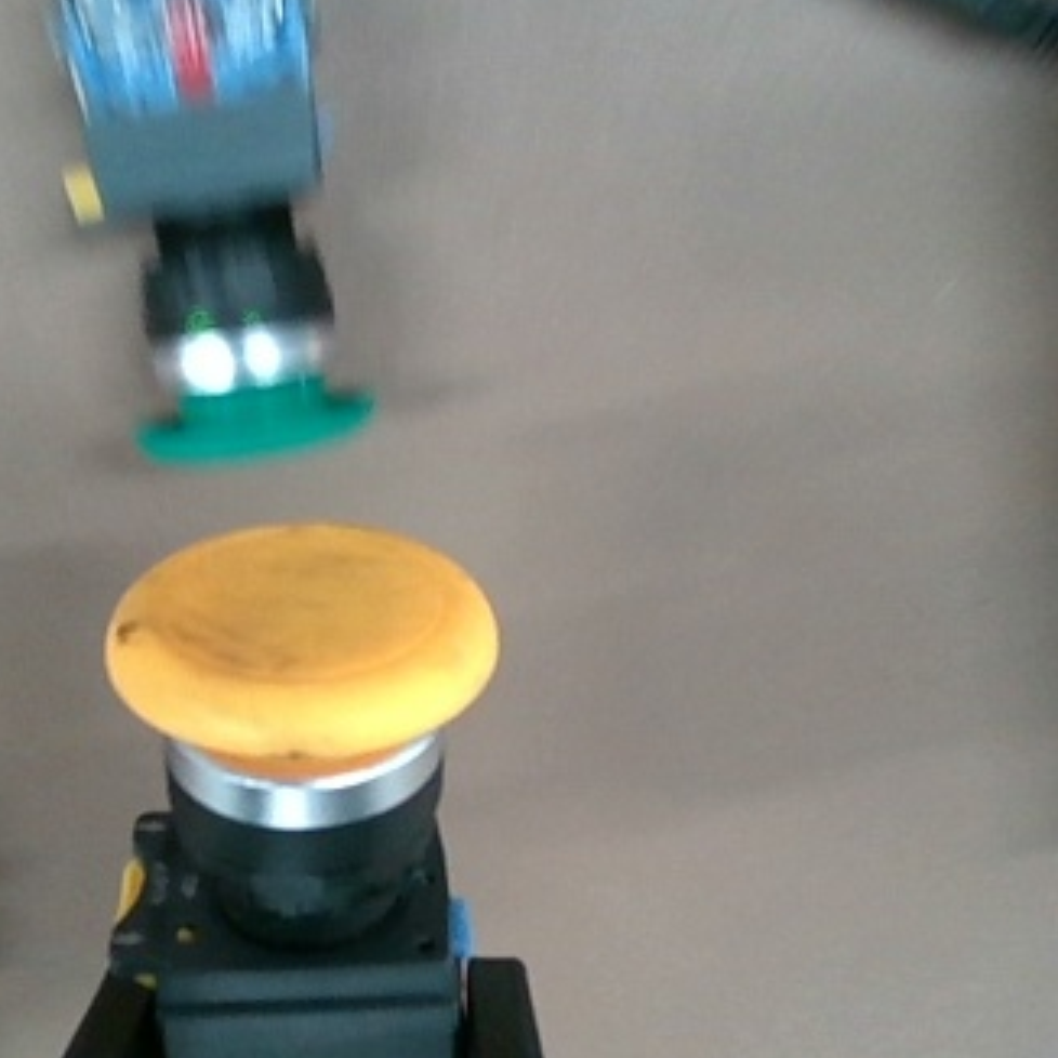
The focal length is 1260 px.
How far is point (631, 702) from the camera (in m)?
0.241
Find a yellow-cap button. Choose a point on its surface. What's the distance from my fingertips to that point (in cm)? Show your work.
Where the fingertips would meet: at (317, 1031), depth ~ 16.4 cm
Yellow-cap button: at (296, 653), depth ~ 12.2 cm
Ahead = object depth - fingertip depth = 12.2 - 16.4 = -4.2 cm
Right of the fingertips ~ 0.1 cm
Down from the fingertips ~ -5.3 cm
Straight-line distance = sqrt(ahead**2 + right**2 + down**2) = sqrt((-4.2)**2 + 0.1**2 + (-5.3)**2) = 6.8 cm
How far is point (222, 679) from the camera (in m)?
0.119
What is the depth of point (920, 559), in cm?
23.6
